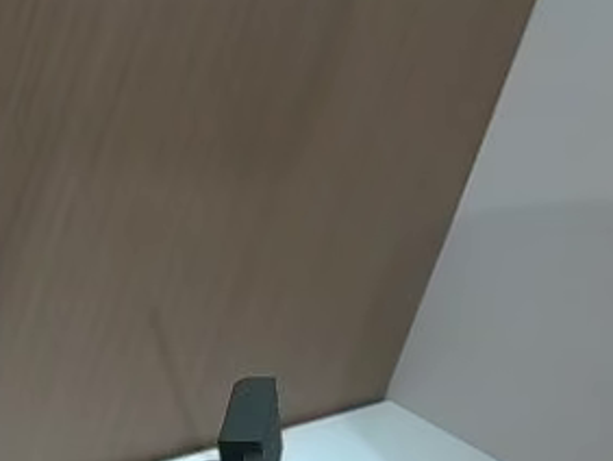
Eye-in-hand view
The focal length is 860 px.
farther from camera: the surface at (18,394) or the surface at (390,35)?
the surface at (390,35)
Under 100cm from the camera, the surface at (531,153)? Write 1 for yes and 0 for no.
1
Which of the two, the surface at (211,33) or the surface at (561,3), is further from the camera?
the surface at (561,3)
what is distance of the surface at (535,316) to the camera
around 70.5cm
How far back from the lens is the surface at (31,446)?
around 46.7cm
